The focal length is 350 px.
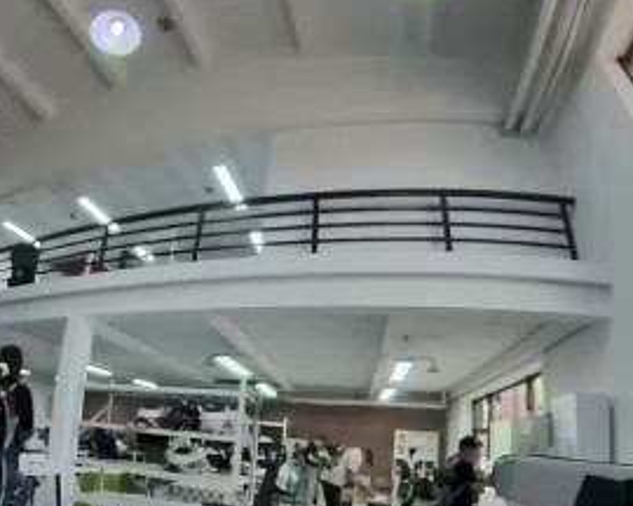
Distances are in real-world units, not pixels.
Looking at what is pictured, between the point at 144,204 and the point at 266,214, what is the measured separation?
409.1 centimetres

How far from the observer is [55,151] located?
515.8 centimetres

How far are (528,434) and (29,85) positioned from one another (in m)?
8.381

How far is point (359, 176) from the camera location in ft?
13.697

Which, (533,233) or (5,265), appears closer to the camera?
(533,233)

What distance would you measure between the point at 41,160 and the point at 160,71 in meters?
2.435

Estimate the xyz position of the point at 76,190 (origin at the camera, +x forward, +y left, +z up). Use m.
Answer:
(6.176, 4.465, 1.492)

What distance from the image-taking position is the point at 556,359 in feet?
12.478

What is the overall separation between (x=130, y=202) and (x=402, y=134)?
5.146 m

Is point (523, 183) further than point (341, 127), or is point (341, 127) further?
point (341, 127)

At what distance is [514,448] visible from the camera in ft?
11.843

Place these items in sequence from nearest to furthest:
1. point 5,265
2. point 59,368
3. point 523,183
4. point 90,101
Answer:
point 59,368, point 523,183, point 5,265, point 90,101

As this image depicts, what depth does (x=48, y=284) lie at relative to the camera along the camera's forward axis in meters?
3.616

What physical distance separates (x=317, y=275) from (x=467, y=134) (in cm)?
271.7

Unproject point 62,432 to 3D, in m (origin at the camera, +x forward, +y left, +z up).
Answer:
(2.736, 2.642, -1.692)

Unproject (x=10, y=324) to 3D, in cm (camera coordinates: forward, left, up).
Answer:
(373.1, 411.6, -65.5)

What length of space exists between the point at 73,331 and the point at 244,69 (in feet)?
13.659

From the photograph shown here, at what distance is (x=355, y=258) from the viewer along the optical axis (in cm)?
326.6

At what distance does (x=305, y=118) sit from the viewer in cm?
469.5

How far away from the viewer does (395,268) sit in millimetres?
3192

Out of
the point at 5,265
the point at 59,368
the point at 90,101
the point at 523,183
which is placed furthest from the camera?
the point at 90,101

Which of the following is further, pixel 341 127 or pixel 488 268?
pixel 341 127

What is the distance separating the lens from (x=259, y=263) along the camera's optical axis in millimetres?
3324
